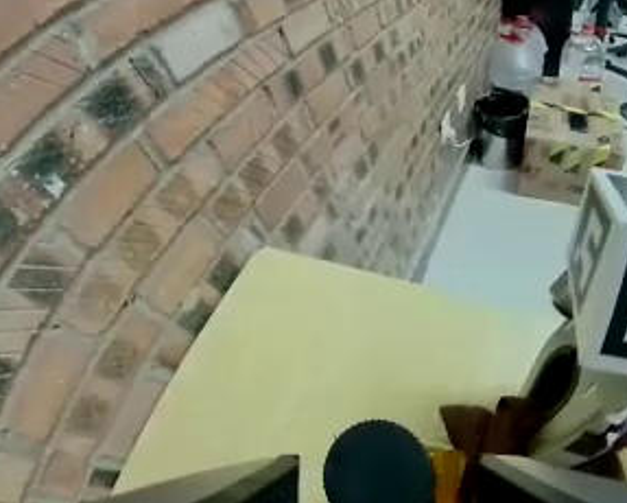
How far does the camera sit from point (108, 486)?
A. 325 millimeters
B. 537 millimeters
A. 325 millimeters

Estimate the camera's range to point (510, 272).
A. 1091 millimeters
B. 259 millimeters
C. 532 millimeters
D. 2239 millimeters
A. 1091 millimeters

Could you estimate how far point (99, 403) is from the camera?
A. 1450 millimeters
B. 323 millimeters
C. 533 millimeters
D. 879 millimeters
B. 323 millimeters

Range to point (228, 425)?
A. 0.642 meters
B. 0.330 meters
B. 0.330 meters

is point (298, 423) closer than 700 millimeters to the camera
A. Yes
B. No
A. Yes

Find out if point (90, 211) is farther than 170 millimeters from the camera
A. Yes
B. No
A. Yes

